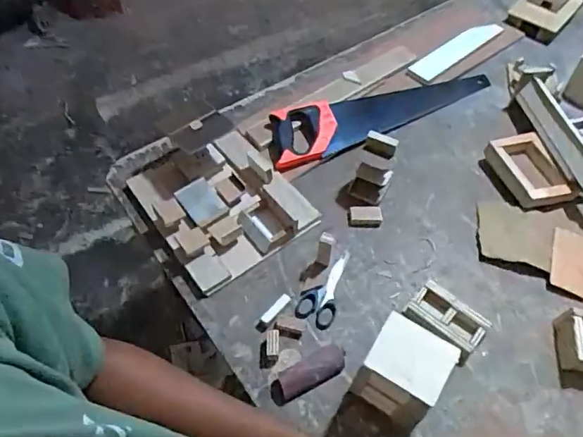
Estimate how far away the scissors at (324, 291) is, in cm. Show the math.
Edge pixels: (347, 251), (316, 327)
Physical size parallel to the image plane ≈ 13.3 cm
Size in the image = √((347 - 316)² + (327 - 251)²) = 82 px
Focal length ≈ 480 px
Depth = focal length · physical size / size in the image = 480 · 13.3 / 82 = 77.9 cm
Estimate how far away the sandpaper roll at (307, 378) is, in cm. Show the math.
Edge pixels: (270, 394), (345, 352)
Physical size parallel to the image plane ≈ 12.2 cm
Size in the image = √((345 - 270)² + (394 - 352)²) = 86 px
Depth = focal length · physical size / size in the image = 480 · 12.2 / 86 = 68.1 cm
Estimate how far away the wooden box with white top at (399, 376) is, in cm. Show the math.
Edge pixels: (429, 330), (381, 412)
Physical size parallel to the image plane ≈ 12.5 cm
Size in the image = √((429 - 381)² + (412 - 330)²) = 95 px
Depth = focal length · physical size / size in the image = 480 · 12.5 / 95 = 63.2 cm
